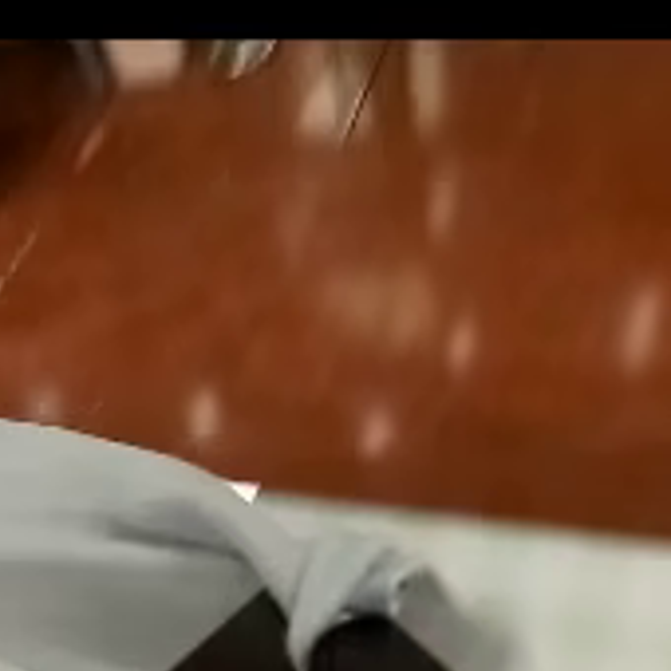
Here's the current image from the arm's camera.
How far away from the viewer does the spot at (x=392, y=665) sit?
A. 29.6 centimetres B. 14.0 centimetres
B

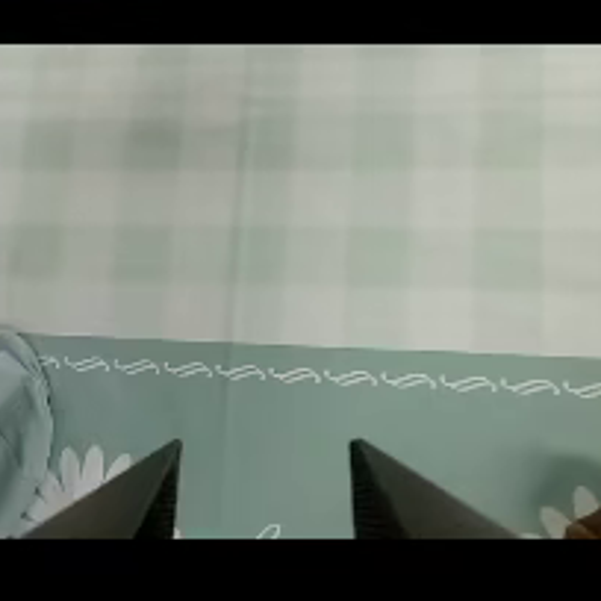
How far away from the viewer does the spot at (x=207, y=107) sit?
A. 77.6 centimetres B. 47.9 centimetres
B

